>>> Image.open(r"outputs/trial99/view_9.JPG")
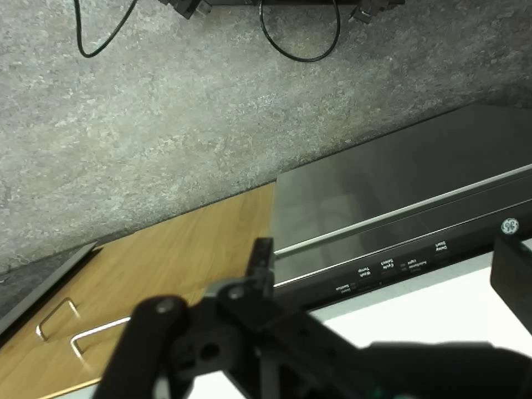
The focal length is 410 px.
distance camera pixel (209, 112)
49.8 inches from the camera.

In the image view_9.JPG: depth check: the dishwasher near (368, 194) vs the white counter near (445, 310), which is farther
the dishwasher

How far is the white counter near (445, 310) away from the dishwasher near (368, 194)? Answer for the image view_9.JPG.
It's about 13.0 inches.

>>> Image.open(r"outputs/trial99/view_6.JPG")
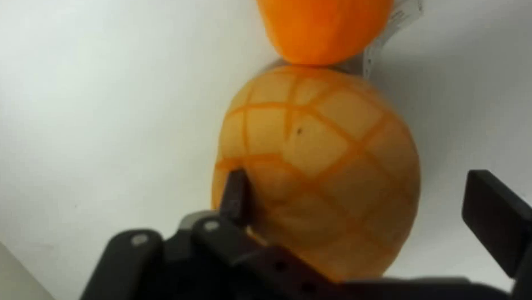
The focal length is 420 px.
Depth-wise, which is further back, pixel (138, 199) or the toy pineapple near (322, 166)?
My answer is pixel (138, 199).

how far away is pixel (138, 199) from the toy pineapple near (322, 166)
Looks like 4.3 inches.

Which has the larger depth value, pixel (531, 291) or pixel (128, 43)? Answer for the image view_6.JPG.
I'd go with pixel (128, 43).

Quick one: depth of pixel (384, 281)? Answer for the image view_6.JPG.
It's 3.9 inches away.

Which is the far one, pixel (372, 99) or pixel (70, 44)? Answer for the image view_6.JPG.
Pixel (70, 44) is further.

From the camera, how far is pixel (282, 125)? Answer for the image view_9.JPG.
Somewhere near 49.9 inches.

